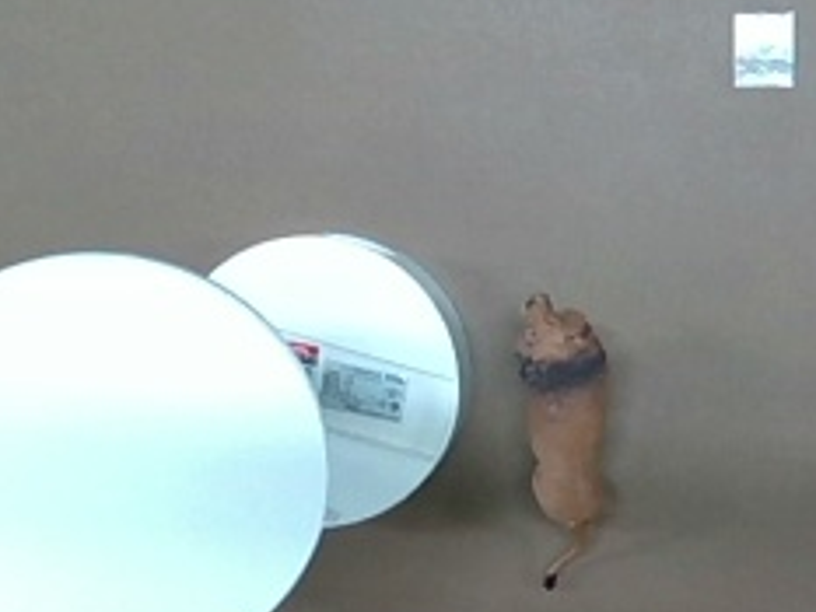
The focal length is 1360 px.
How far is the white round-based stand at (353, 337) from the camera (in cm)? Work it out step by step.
Physical span ~ 10.6 cm
Edge pixels: (307, 237), (421, 481)
Span in pixels = sqrt((421 - 307)**2 + (481 - 237)**2) = 269 px
Depth = focal length * physical span / span in pixels = 1360 * 10.6 / 269 = 53.6 cm
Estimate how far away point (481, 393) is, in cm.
57.0
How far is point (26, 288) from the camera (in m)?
0.348
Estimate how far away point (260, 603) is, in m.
0.370
